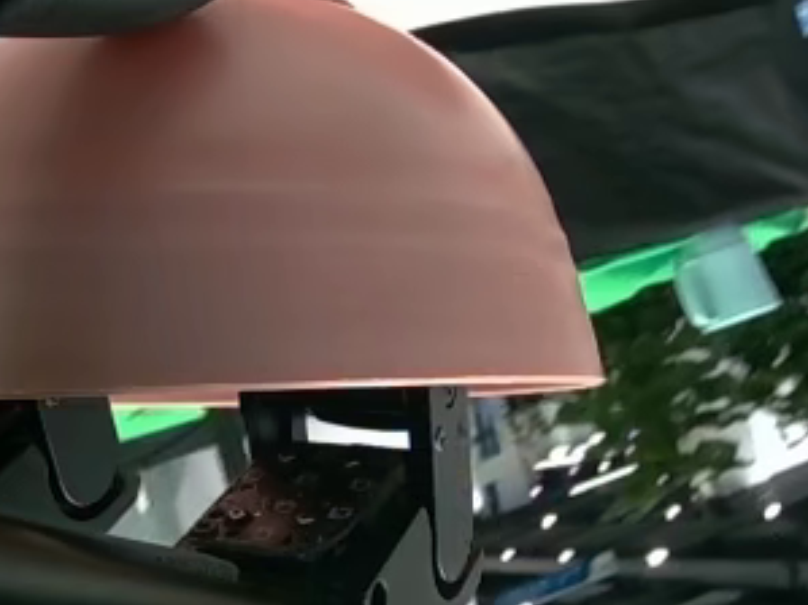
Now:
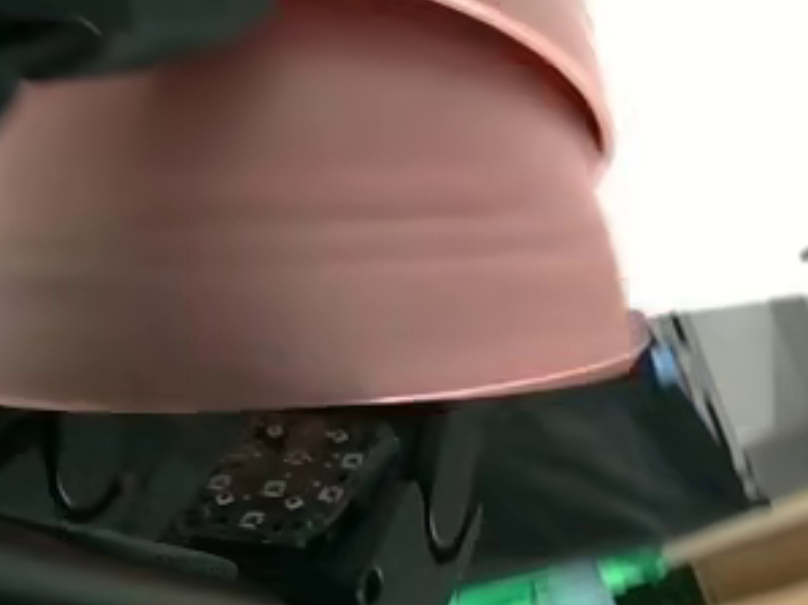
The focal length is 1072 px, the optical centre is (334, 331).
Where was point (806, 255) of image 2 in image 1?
out of view
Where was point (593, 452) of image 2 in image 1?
[735, 114]
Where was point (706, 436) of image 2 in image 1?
out of view
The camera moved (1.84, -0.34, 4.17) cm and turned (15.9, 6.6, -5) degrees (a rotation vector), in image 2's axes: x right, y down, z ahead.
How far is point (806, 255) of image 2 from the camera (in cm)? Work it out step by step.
In image 1: out of view, so can't triangulate
Estimated depth ≈ 64.0 cm
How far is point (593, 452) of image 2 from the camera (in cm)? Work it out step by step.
In image 1: (735, 114)
Lens distortion: small
Without the rotation = (735, 114) rotated by (-15.9, -6.6, 5) degrees = (599, 446)
Shift in x = 599 - 593 = 6 px, too small to triangulate
Estimated depth ≈ 107.0 cm
